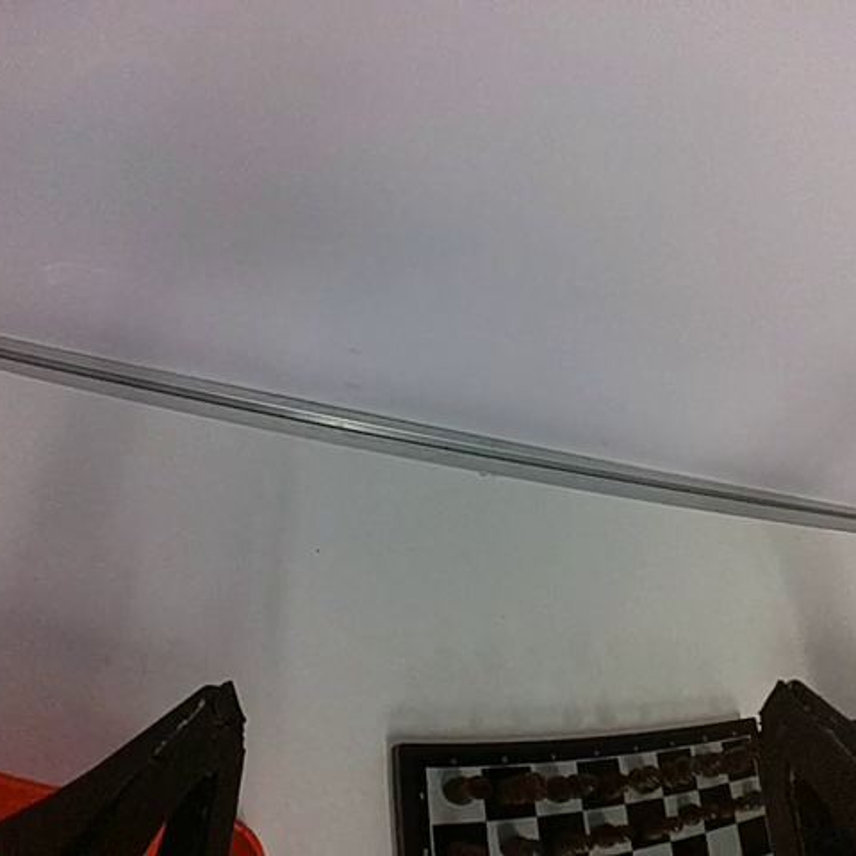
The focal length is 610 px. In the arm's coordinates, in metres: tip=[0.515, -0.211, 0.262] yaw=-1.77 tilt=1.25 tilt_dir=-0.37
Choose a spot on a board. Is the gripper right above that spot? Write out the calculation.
Board: at (434, 824)
Going straight down, the gripper lands at: (281, 811)
Offset right in the picture ≈ 0.079 m
Offset up in the picture ≈ 0.004 m
Picture right, in the arm's axes = (cos(yaw), sin(yaw)) = (cos(-1.77), sin(-1.77)) = (-0.198, -0.980)
Picture up, in the arm's axes = (-sin(yaw), cos(yaw)) = (0.980, -0.198)
Move = offset right · picture right + offset up · picture up = 0.079 · (-0.198, -0.980) + 0.004 · (0.980, -0.198) = (-0.012, -0.078) m
New position = tip + move = (0.515, -0.211) + (-0.012, -0.078) = (0.503, -0.289) m
Distance to move = √((-0.012)² + (-0.078)²) = 0.079 m
Lined up (within 0.02 m)? 0.079 ≥ 0.02, so no
